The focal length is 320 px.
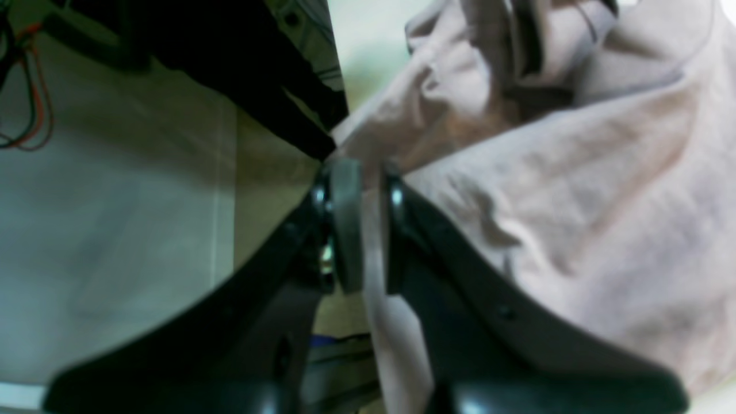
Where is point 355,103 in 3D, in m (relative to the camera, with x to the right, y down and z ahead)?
(-0.010, -0.080, 0.243)

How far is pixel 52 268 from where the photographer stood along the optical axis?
0.854 meters

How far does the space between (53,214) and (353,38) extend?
110.6 centimetres

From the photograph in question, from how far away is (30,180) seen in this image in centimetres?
87.3

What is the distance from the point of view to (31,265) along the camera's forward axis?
0.821 meters

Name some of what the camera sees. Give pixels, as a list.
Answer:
- t-shirt (575, 190)

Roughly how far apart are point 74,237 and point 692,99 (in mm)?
1279

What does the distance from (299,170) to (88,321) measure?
819 millimetres

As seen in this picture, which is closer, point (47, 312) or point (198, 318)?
point (198, 318)

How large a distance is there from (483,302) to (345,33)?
0.272 meters

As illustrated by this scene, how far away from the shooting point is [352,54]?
10.15 inches

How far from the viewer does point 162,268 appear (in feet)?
3.565

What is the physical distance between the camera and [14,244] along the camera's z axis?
0.807 metres

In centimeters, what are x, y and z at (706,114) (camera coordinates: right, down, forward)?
(14.1, -3.9, 12.9)

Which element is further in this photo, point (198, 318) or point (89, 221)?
point (89, 221)

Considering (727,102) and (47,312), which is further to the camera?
(47,312)

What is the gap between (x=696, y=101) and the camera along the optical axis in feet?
0.420

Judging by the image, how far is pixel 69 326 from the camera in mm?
844
